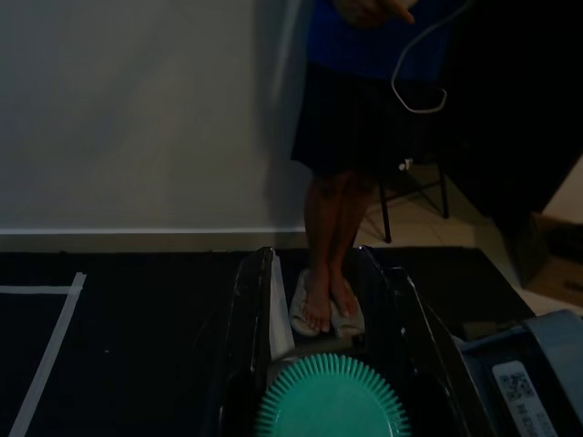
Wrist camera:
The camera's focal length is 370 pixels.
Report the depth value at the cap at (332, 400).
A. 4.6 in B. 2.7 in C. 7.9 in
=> B.
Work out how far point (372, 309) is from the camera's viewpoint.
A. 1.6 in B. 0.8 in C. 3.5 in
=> C.
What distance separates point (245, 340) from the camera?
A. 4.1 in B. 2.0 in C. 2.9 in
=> C.
